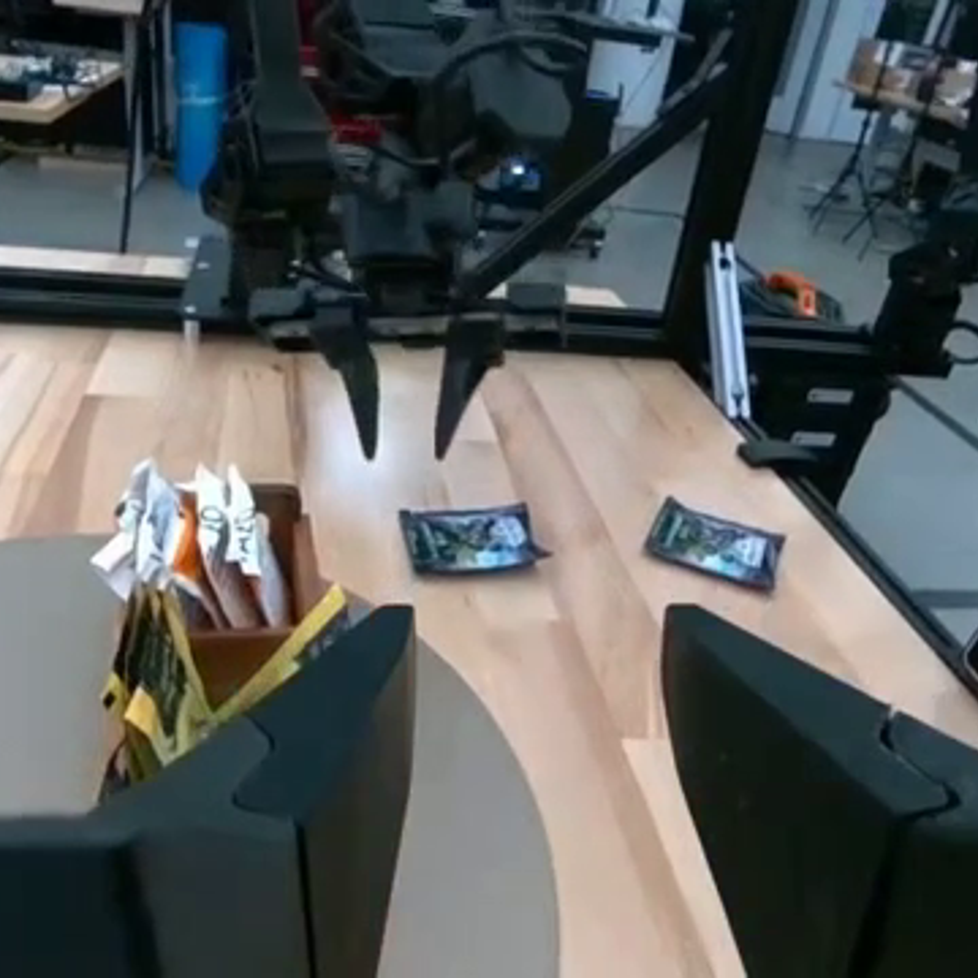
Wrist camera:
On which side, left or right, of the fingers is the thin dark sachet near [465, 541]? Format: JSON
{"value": "left"}
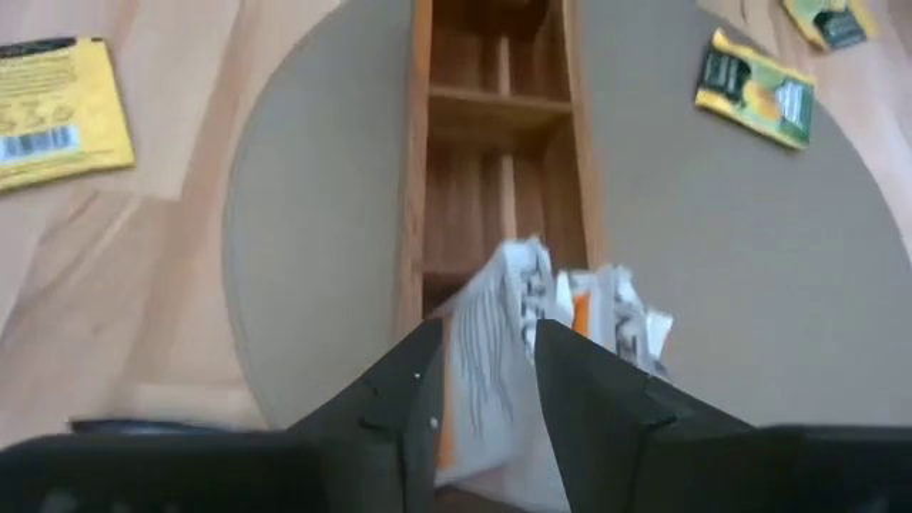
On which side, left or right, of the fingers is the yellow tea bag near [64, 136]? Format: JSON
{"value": "left"}
